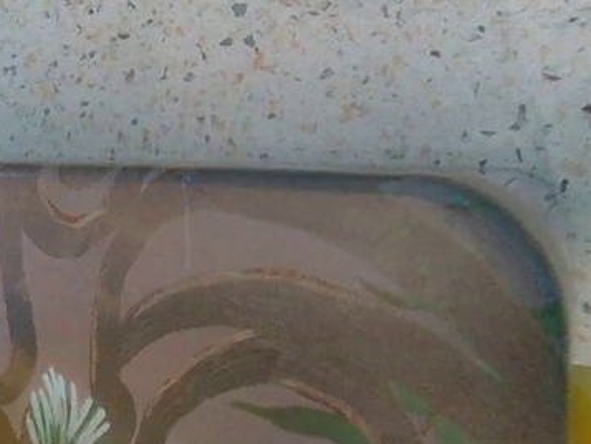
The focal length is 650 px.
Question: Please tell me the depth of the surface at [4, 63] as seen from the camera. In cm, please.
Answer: I'd say 19.6 cm.

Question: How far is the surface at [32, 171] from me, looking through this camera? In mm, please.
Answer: 91 mm from the camera.

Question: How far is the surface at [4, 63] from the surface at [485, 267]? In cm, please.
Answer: ~18.0 cm

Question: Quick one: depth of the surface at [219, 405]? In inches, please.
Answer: 3.1 in or so.

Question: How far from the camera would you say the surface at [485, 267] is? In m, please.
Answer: Approximately 0.067 m.

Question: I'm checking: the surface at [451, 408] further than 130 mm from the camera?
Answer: no

